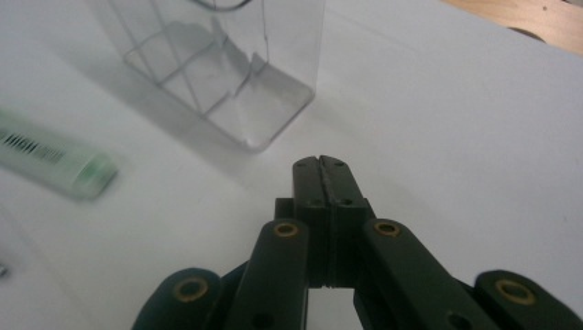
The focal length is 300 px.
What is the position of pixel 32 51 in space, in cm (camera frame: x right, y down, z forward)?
(-18.4, -8.0, 21.1)

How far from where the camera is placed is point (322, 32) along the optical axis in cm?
21.6

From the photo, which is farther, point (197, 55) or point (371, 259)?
point (197, 55)

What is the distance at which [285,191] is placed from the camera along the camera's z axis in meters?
0.15

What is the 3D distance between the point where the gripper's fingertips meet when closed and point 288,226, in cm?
4.2

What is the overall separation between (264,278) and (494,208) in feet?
0.47

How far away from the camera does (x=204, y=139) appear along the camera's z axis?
0.17 meters

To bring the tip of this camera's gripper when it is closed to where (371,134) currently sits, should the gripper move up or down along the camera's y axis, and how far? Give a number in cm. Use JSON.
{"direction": "up", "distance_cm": 2.4}

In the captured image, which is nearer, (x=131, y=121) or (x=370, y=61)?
(x=131, y=121)

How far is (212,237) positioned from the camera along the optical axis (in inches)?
5.67

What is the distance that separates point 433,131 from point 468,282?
3.24 inches

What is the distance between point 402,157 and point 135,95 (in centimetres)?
16.7

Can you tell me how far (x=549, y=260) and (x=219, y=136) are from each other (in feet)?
0.57

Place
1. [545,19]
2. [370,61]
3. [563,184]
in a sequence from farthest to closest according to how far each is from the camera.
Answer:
[545,19] → [370,61] → [563,184]

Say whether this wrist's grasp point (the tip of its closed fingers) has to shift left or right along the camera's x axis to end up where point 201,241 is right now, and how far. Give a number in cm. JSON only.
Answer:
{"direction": "left", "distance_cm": 5.2}

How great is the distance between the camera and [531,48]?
0.676 ft

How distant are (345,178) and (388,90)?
116 mm

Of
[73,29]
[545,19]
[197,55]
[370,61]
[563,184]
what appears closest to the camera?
[197,55]

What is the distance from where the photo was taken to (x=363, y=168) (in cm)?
16.1

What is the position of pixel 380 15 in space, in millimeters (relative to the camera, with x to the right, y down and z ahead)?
(67, -112, 224)

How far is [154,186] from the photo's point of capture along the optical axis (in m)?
0.16

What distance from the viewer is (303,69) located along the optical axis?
155 millimetres

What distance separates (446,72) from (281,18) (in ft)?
0.44

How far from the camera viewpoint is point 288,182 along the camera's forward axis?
0.16m

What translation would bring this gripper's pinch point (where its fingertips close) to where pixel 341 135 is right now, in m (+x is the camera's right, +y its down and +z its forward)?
(0.020, -0.023, 0.059)

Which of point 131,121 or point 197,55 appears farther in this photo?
point 131,121

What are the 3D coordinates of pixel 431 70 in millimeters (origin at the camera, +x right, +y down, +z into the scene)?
(92, -62, 197)
